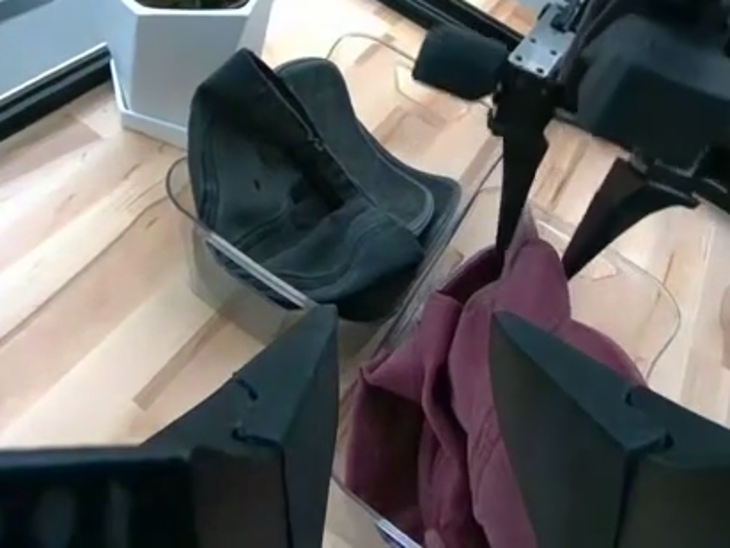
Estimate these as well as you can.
Q: left/right distance from the fingertips to the dark grey hat seen at (x=303, y=176)
Give it in cm. Roughly is fine.
A: left: 6 centimeters
Q: Looking at this photo, what's the depth of the dark grey hat seen at (x=303, y=176)? Give it in cm. Roughly is fine.
A: about 46 centimeters
